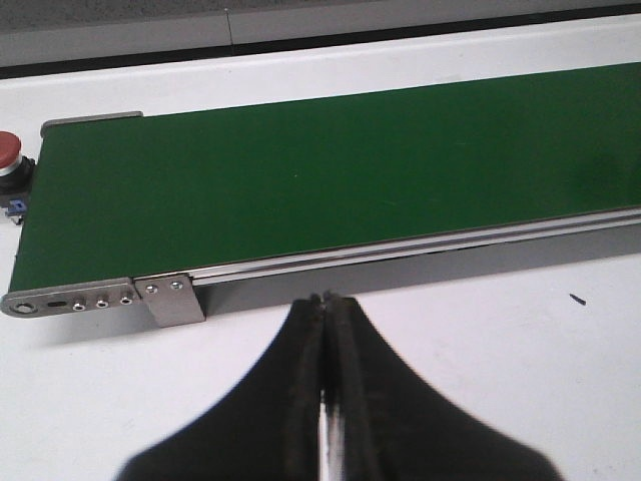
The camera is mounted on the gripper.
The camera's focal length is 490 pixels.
(1) Check whether the distance from the camera to pixel (549, 224) is below 830 millimeters.
Solution: yes
(2) If you measured from the camera, would pixel (51, 310) or pixel (59, 35) be closer? Tell me briefly.
Solution: Pixel (51, 310) is nearer the lens.
(3) Please tell me the depth of pixel (211, 271) as seen from the camera. Tell me briefly.
Solution: About 321 millimeters.
(4) What is the true 3D distance from pixel (211, 271) to pixel (59, 35)? Tell me briefly.
Solution: That's roughly 352 millimeters.
(5) Which of the two, pixel (510, 314) or pixel (201, 57), is further from the camera? Tell me briefly.
Solution: Pixel (201, 57), it's more distant.
(6) What distance is pixel (115, 120) from the camera at? Tell me briefly.
Solution: Close to 396 millimeters.
